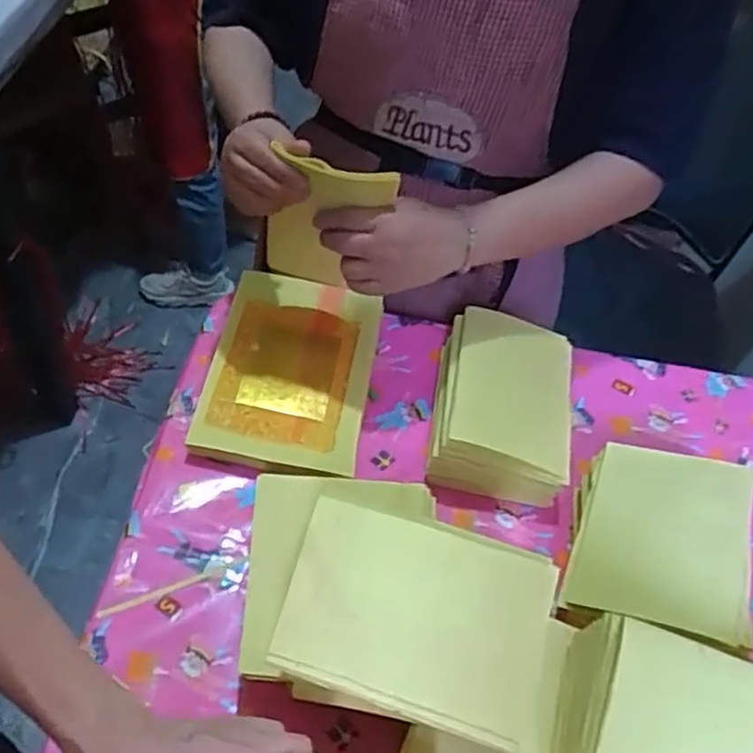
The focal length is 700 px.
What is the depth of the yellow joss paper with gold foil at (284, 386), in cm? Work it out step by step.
Endpoints: (305, 280), (264, 469)
Real size ≈ 20.0 cm
Size in pixels = √((305 - 264)² + (469 - 280)²) = 193 px
Depth = focal length × real size / size in pixels = 700 × 20.0 / 193 = 72.5 cm
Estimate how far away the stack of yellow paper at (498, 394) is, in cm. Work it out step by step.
Endpoints: (497, 311), (497, 499)
Real size ≈ 18.5 cm
Size in pixels = 499 - 311 = 188 px
Depth = focal length × real size / size in pixels = 700 × 18.5 / 188 = 68.9 cm
